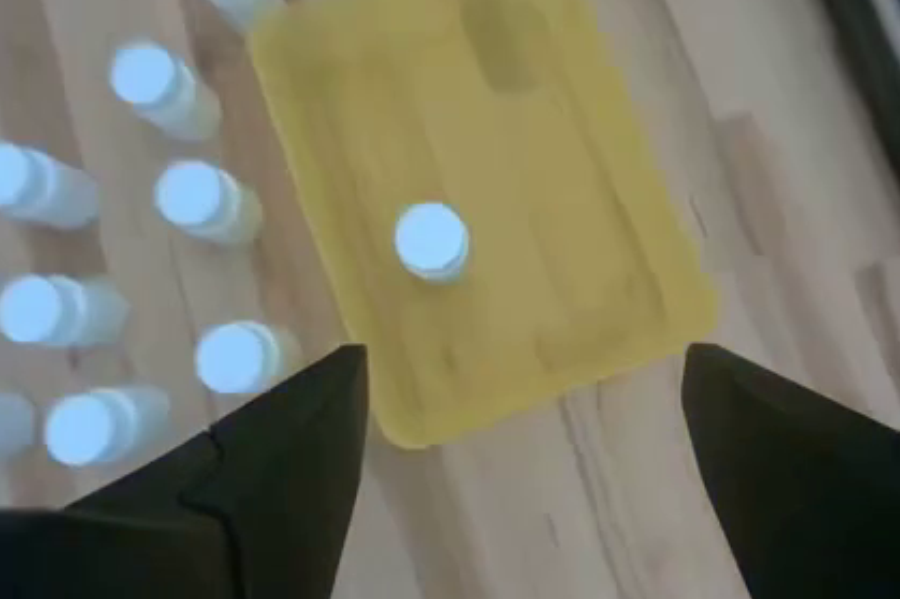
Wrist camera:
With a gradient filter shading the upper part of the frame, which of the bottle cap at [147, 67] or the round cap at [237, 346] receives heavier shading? the bottle cap
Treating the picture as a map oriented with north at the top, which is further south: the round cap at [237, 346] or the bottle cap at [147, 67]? the round cap
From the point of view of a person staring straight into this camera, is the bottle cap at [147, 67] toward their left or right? right
